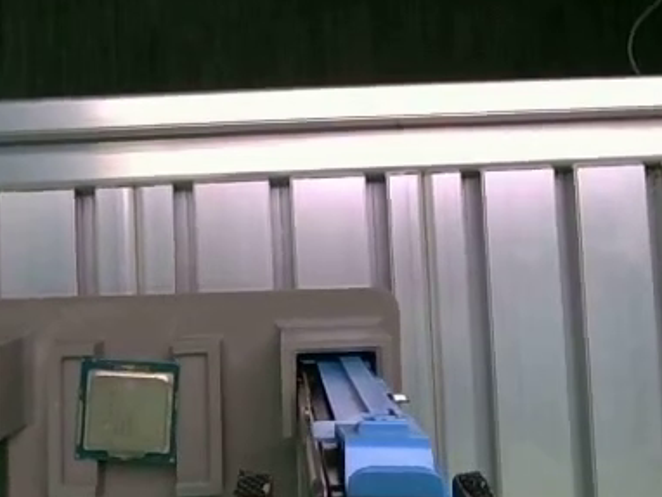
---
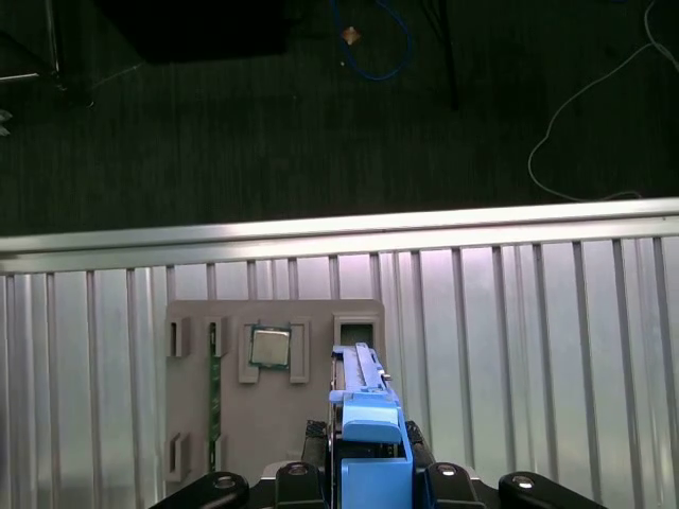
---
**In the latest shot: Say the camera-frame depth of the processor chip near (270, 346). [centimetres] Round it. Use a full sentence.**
The processor chip near (270, 346) appears at a camera distance of 39 centimeters.

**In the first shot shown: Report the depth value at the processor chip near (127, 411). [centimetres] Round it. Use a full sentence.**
The distance between the lens and the processor chip near (127, 411) is 26 centimeters.

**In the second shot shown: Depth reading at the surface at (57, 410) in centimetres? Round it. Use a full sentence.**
The surface at (57, 410) has a depth from the camera of 40 centimeters.

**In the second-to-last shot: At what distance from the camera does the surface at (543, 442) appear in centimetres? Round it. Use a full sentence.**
The surface at (543, 442) is at a depth of 29 centimeters.

